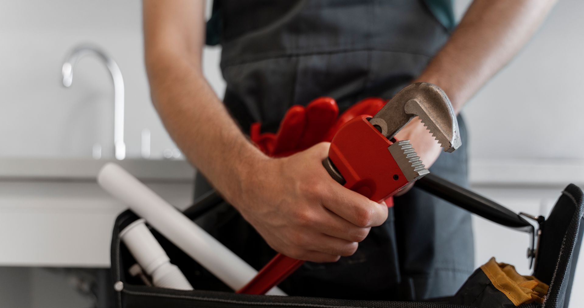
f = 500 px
Prompt: Judging from the image, how far is the pipe wrench at <376, 157> from the red glove at <310, 124>?
Response: I'd say 6.0 inches.

Prompt: Could you estimate how far the point at <484, 11> is from the camera?
Response: Looks like 24.5 inches.

Prompt: Distance from the white pvc pipe at <178, 227> to the tool bag handle at <426, 185>?
Response: Roughly 11.0 inches in a straight line.

Prompt: The point at <191, 13> to the point at <426, 29>, how far?
Response: It comes to 14.0 inches.

Prompt: What depth would a depth sensor at the camera report for the point at <426, 29>?
Response: Somewhere near 28.9 inches.

